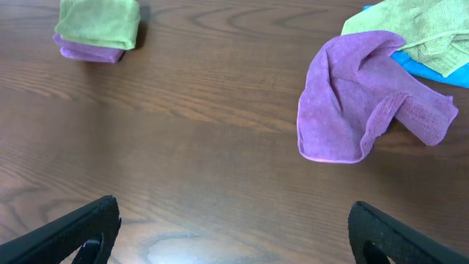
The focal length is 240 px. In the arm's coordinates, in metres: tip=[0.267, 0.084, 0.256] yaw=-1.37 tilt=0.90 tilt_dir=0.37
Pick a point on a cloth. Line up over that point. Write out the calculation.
Cloth: pixel (352, 94)
Going straight down, the gripper lands at: (272, 238)
Offset right in the picture ≈ 0.144 m
Offset up in the picture ≈ 0.216 m
Picture right, in the arm's axes = (cos(yaw), sin(yaw)) = (cos(-1.37), sin(-1.37)) = (0.199, -0.980)
Picture up, in the arm's axes = (-sin(yaw), cos(yaw)) = (0.980, 0.199)
Move = offset right * picture right + offset up * picture up = 0.144 * (0.199, -0.980) + 0.216 * (0.980, 0.199) = (0.240, -0.098) m
New position = tip + move = (0.267, 0.084) + (0.240, -0.098) = (0.507, -0.014) m
Length of the move = sqrt(0.240^2 + (-0.098)^2) = 0.259 m
Lined up already (within 0.02 m)? 0.259 >= 0.02, so no
